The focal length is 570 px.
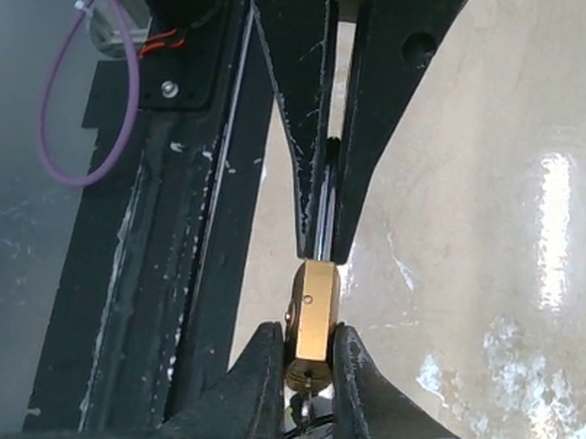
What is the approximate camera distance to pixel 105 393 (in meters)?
0.414

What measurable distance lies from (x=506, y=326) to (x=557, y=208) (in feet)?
0.286

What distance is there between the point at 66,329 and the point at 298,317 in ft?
1.172

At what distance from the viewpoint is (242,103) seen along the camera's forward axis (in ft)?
1.566

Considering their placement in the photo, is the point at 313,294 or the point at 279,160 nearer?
the point at 313,294

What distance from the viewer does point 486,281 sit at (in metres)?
0.372

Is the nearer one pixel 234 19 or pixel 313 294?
pixel 313 294

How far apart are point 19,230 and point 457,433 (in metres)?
0.380

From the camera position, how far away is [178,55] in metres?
0.496

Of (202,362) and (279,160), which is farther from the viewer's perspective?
(279,160)

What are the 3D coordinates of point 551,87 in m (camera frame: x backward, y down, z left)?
(-0.407, -0.093, -0.184)

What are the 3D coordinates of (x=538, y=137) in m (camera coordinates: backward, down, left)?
(-0.397, -0.057, -0.171)

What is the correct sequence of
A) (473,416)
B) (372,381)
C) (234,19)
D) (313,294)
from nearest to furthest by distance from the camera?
(372,381) → (313,294) → (473,416) → (234,19)

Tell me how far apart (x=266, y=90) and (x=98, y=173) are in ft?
0.488

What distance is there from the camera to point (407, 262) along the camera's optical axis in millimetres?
392

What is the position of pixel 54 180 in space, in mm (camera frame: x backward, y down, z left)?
(-493, -32, 201)

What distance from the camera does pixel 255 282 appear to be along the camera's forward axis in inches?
16.46

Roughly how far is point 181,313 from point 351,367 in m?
0.331

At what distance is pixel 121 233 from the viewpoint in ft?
1.493

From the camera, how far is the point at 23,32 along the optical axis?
0.563 m

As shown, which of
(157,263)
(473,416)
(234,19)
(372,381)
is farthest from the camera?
(234,19)

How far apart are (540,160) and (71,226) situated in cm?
36.1

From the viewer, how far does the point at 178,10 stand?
483 mm
